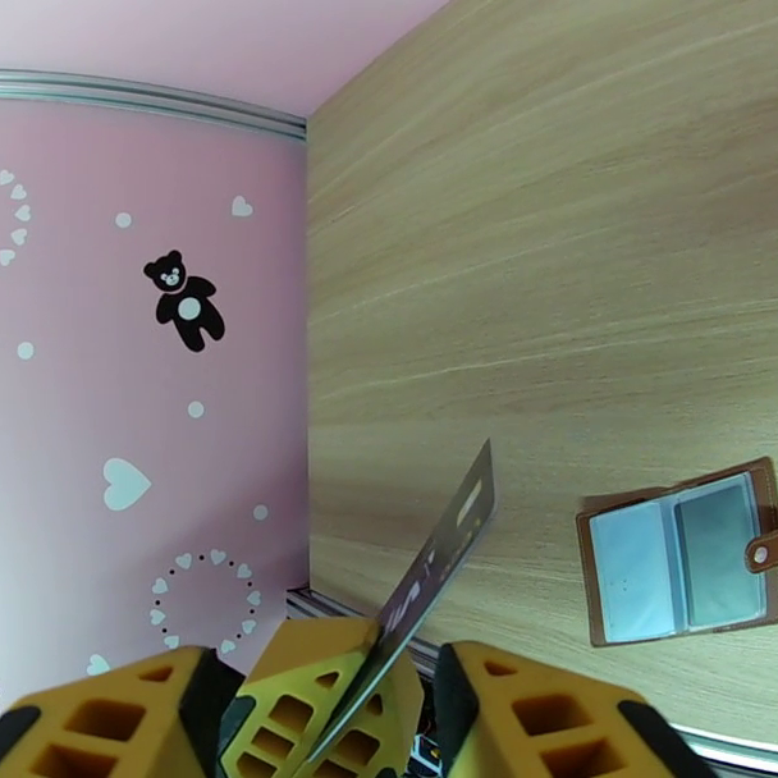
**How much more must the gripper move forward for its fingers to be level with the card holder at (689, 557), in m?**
The gripper's remaining advance to be level with the card holder at (689, 557) is 0.142 metres.

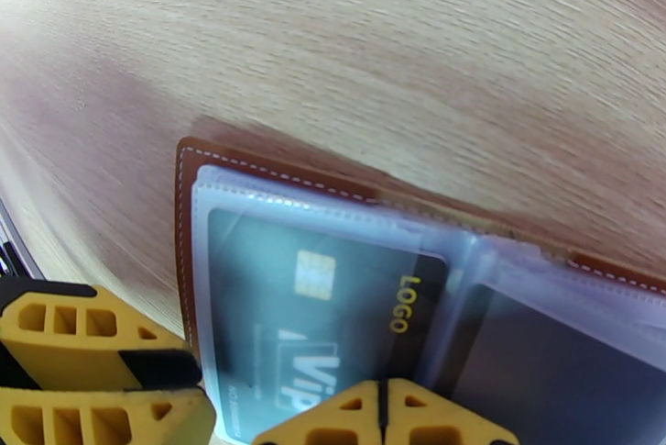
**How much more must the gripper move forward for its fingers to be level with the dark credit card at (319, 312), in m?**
The gripper's remaining advance to be level with the dark credit card at (319, 312) is 0.007 metres.

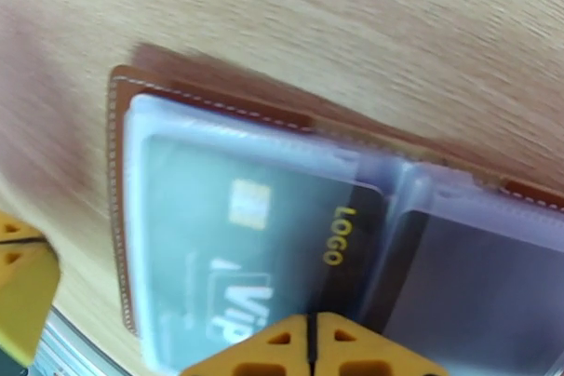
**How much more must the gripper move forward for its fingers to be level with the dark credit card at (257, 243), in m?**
The gripper's remaining advance to be level with the dark credit card at (257, 243) is 0.009 metres.

